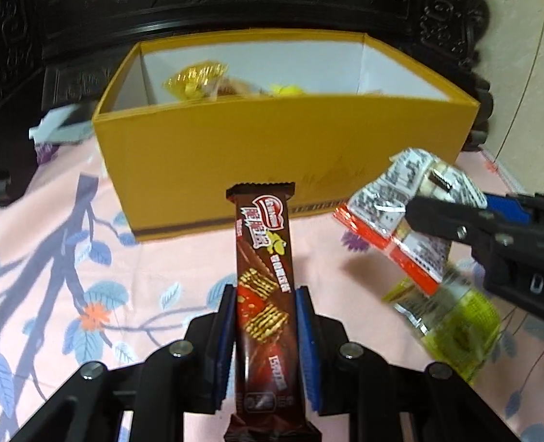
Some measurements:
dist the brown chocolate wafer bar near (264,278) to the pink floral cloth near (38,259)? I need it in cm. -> About 23.5cm
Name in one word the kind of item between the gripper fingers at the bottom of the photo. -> Snack
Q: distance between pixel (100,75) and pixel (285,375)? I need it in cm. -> About 43.3cm
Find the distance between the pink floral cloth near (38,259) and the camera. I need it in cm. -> About 21.3cm
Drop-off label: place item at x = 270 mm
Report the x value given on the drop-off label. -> 270 mm
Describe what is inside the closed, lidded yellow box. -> The yellow box is not closed; its top is open and some wrapped items show inside.
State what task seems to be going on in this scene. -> Grippers seem to be picking up wrapped snacks, likely to put them in the open box.
